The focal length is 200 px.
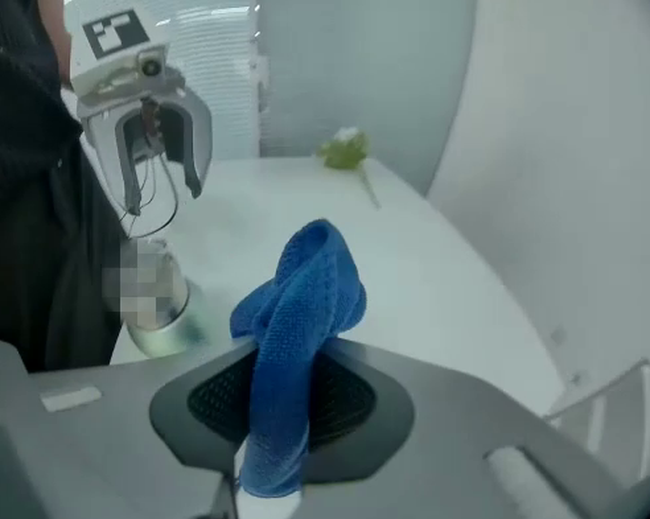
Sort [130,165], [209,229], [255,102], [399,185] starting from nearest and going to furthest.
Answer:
[130,165] → [209,229] → [399,185] → [255,102]

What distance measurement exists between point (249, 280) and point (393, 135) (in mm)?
1001

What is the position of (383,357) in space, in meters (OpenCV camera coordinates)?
(0.026, 0.042, 0.082)

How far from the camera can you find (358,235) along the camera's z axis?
0.361 metres

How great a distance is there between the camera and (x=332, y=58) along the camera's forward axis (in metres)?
0.592

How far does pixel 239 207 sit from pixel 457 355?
434 millimetres

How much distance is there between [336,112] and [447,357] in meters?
0.939

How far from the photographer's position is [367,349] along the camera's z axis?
0.293ft

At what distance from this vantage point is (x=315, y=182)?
48.4 cm

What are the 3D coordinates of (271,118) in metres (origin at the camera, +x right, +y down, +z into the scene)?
(-0.214, -0.611, 0.716)

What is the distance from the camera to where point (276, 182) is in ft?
1.515

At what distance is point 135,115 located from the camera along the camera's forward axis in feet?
0.315

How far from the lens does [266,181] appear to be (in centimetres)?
46.2

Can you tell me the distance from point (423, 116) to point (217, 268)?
1137 mm

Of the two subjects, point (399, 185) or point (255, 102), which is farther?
point (255, 102)

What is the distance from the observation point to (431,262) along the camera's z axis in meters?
0.337

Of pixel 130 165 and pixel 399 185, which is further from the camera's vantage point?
pixel 399 185
